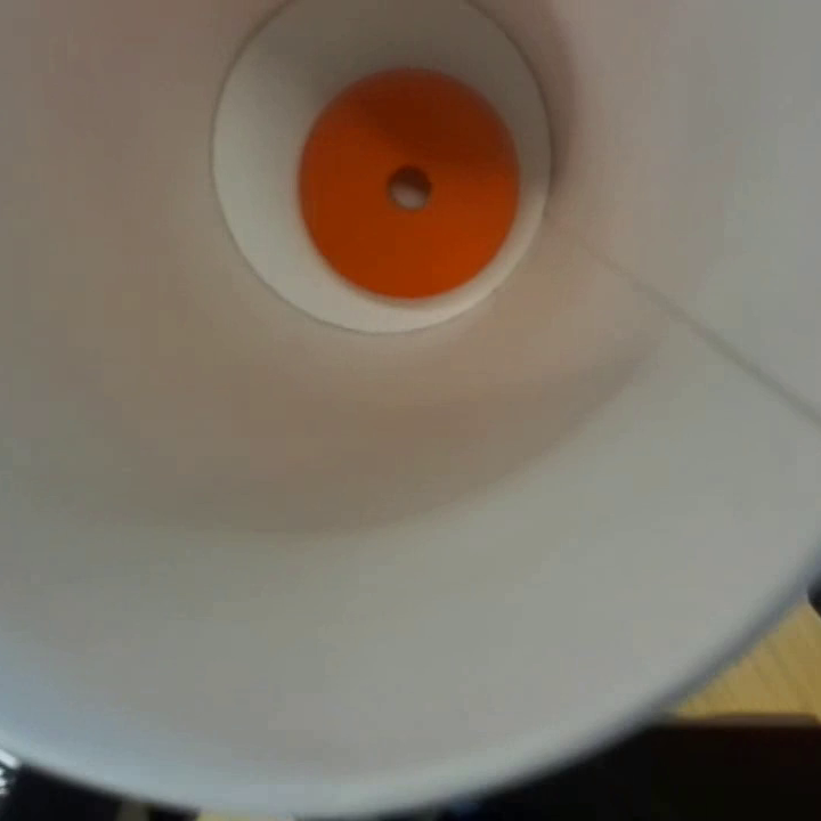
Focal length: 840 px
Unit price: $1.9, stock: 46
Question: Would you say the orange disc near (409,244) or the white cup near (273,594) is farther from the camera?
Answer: The orange disc.

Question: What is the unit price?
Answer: The unit price is $1.9.

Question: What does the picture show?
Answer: It is a close view into a white, cup-like container with an orange disc with a central hole at its far end.

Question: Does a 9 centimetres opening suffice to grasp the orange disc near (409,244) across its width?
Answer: Yes.

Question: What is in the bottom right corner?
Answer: There is a dark, straight-edged object in front of a yellowish surface.

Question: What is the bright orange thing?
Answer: It is a round disc with a small hole in its middle.

